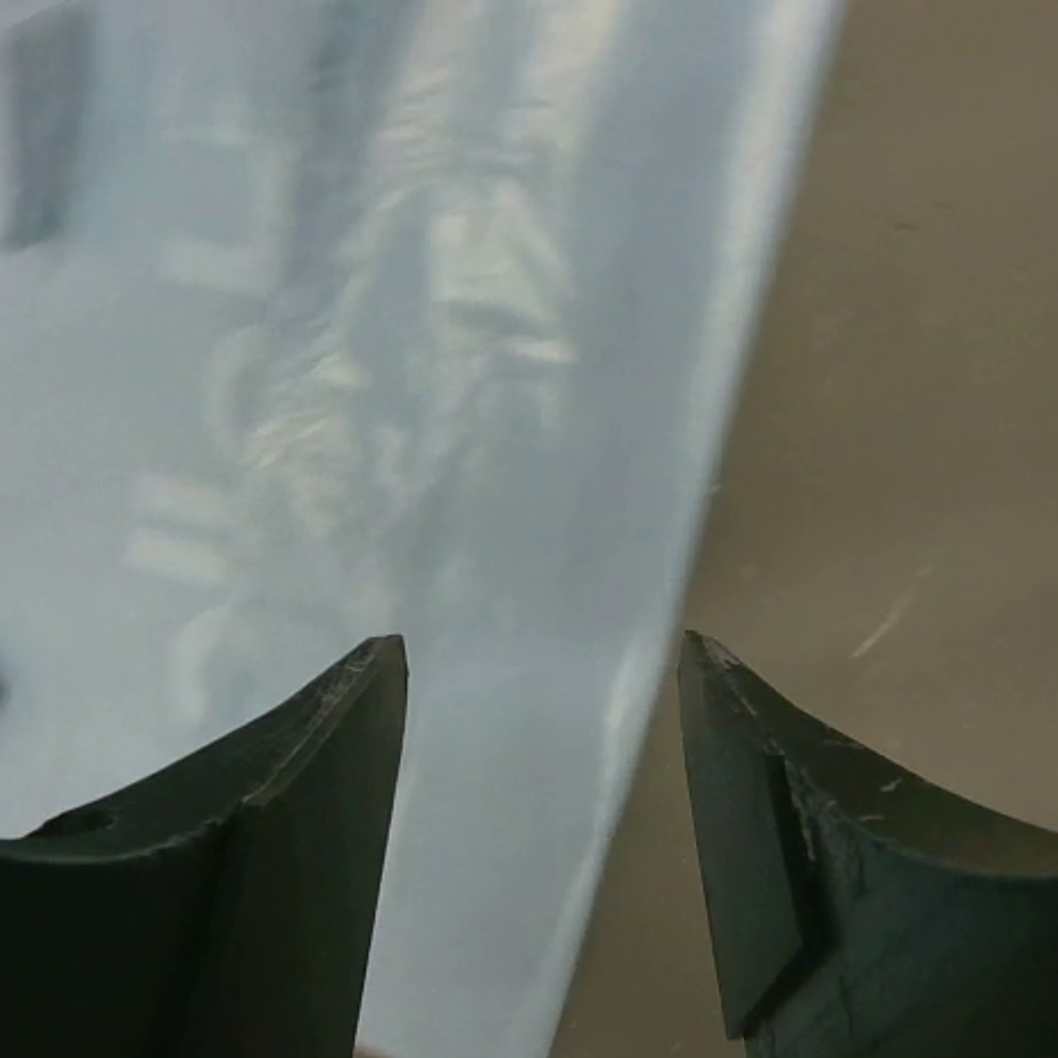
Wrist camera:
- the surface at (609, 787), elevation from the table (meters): 0.00
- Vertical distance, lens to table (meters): 0.21
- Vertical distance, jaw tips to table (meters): 0.07
